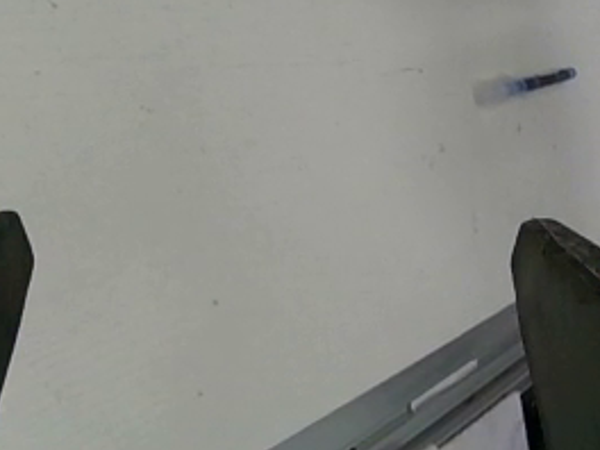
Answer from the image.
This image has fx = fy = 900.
<question>What's the range from the camera to the small dark pen located at <523, 85>? I need it in m. Format: JSON</question>
<answer>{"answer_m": 0.616}</answer>
<question>Find the depth of the point at <14, 403>. I need it in m. Format: JSON</question>
<answer>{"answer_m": 0.312}</answer>
<question>Depth of the point at <123, 323> from the viewer? I need it in m. Format: JSON</question>
<answer>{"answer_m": 0.349}</answer>
<question>What's the depth of the point at <280, 367> in this frame? I need it in m. Format: JSON</question>
<answer>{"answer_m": 0.412}</answer>
